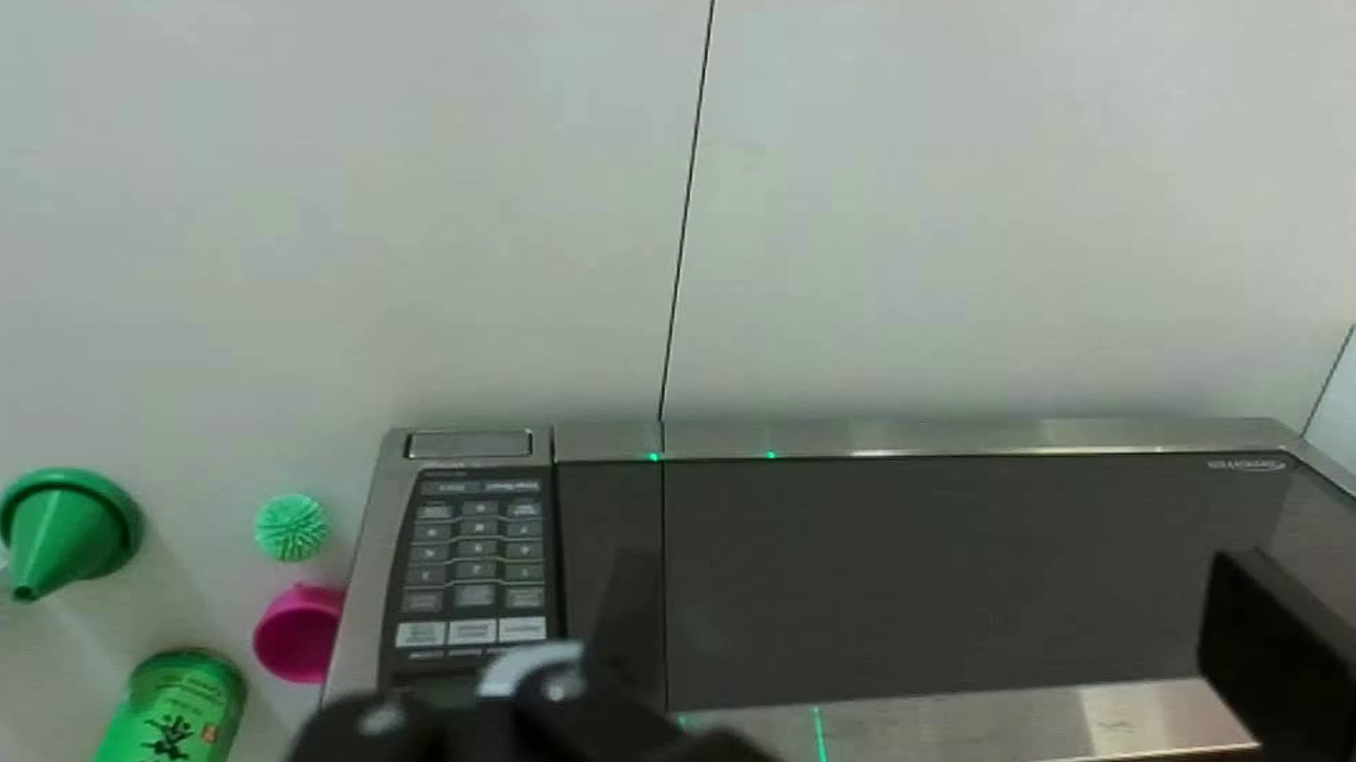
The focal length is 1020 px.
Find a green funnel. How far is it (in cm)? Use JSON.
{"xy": [66, 515], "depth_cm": 54.7}
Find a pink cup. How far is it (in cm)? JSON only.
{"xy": [301, 619], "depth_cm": 60.1}
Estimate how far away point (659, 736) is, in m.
0.10
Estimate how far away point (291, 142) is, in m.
0.50
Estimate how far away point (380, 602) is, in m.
0.43
